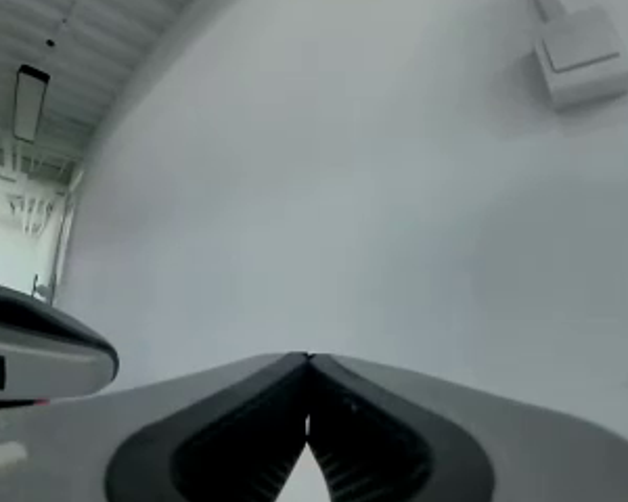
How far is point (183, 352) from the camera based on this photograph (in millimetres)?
683

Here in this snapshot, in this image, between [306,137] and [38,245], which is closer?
[306,137]

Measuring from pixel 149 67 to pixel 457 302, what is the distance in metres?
1.87

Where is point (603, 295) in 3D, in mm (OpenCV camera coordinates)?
(255, 49, 225)

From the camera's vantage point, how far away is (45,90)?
4.894 feet

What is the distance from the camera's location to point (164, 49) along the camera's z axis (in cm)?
133.5

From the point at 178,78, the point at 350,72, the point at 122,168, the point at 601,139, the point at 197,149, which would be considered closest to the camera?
the point at 601,139

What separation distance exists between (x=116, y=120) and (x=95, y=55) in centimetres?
49.2

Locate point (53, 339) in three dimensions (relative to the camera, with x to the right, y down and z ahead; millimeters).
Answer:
(-139, 53, 143)

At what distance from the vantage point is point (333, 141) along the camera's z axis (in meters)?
0.46

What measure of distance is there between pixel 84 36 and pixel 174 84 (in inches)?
47.20

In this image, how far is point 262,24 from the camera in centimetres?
67.0

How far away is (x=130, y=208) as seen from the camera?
3.663 ft

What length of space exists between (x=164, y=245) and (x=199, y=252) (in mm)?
215

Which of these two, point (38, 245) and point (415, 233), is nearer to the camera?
point (415, 233)

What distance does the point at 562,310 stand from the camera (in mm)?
249

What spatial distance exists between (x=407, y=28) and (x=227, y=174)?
456mm

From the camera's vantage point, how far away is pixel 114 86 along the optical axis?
1.97 metres

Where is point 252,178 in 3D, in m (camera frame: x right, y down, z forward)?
(-0.119, -0.137, 0.587)

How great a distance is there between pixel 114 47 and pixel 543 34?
90.71 inches

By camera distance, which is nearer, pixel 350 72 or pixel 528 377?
pixel 528 377

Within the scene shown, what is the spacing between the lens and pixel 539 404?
0.25 meters

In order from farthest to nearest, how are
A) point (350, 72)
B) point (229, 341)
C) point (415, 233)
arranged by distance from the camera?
1. point (229, 341)
2. point (350, 72)
3. point (415, 233)
